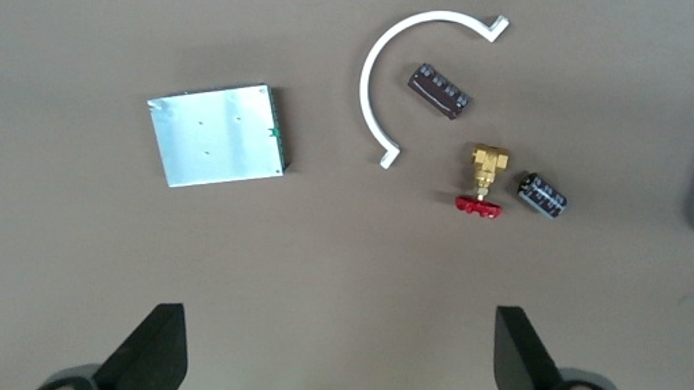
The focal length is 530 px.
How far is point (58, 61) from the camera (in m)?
0.59
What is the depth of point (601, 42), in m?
0.55
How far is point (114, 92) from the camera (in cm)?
59.1
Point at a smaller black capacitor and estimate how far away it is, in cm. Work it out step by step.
Location: (536, 190)
Edge pixels: (522, 180), (561, 212)
Apparent size = √((561 − 522)² + (212 − 180)²) = 50 px
True size ≈ 5.3 cm
Depth = focal length × true size / apparent size = 530 × 5.3 / 50 = 56.2 cm
